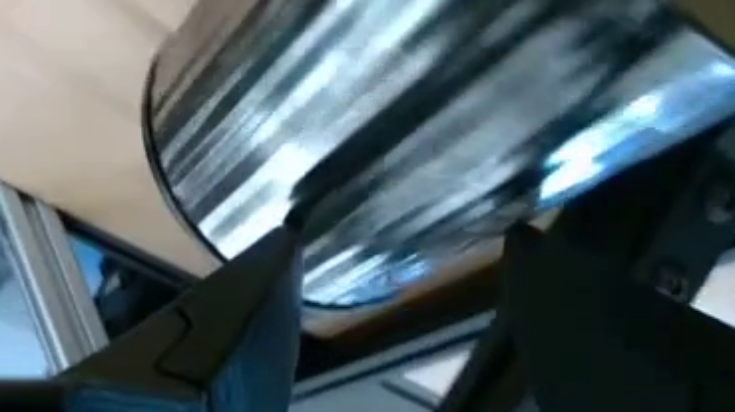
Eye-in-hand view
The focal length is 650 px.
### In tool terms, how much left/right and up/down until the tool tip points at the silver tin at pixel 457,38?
right 4 millimeters, then up 39 millimeters

